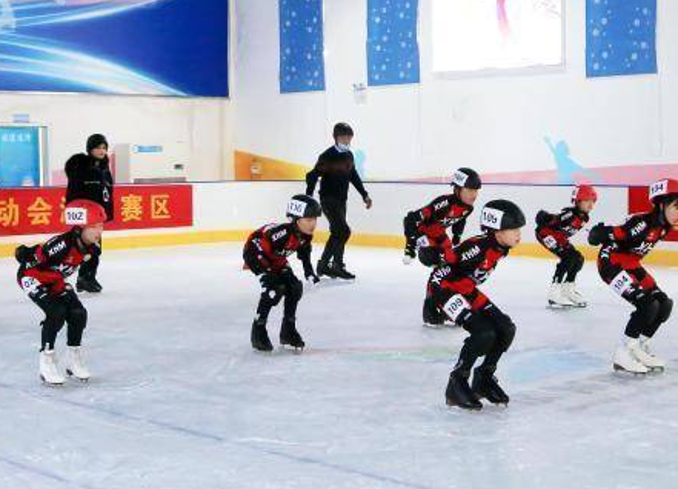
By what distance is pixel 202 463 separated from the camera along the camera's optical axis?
5.08m

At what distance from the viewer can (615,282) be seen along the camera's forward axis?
7127 mm

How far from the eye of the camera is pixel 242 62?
21773 millimetres

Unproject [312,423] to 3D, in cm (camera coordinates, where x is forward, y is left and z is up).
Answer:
(585, 13, -87)

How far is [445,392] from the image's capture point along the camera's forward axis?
6.45m

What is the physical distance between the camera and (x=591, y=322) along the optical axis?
9.31 meters

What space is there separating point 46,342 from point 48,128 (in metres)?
13.2

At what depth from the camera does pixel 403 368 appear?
24.2 ft

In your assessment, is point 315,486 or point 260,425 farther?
point 260,425

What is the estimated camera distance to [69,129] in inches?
780

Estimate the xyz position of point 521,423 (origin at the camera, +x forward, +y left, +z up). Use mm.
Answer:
(5784, -882, -863)

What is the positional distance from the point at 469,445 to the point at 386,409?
2.81 ft

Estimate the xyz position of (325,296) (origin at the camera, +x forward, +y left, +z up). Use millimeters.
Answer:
(11301, 128, -482)

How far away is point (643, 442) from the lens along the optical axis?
5351 mm

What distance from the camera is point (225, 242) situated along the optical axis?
57.9ft

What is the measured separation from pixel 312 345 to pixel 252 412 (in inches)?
88.9

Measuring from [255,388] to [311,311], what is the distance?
3379mm

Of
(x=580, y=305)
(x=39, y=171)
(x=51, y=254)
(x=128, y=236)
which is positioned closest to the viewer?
(x=51, y=254)

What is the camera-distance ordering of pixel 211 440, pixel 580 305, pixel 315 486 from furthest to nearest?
pixel 580 305 > pixel 211 440 > pixel 315 486

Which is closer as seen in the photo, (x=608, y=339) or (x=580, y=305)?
(x=608, y=339)

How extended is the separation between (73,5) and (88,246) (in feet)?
45.4

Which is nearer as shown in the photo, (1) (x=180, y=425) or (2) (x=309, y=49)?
(1) (x=180, y=425)

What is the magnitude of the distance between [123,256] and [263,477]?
11.2 meters
